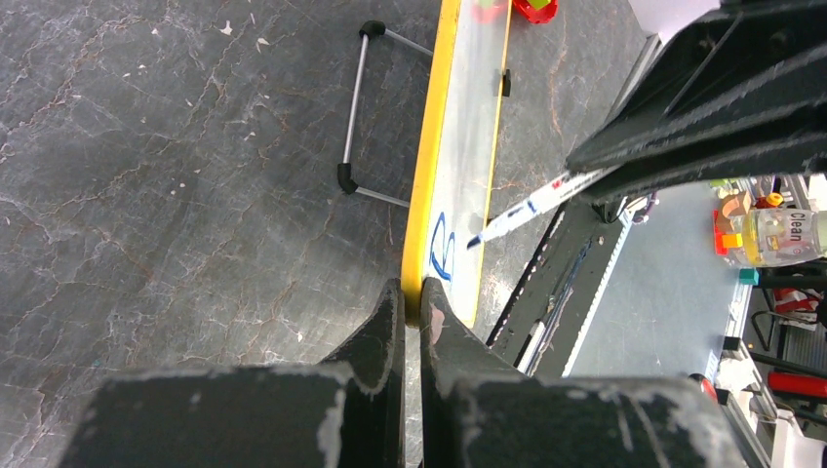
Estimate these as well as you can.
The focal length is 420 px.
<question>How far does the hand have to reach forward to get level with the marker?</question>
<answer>Roughly 0.050 m.</answer>
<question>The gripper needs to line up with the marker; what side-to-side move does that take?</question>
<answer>0.066 m to the right.</answer>
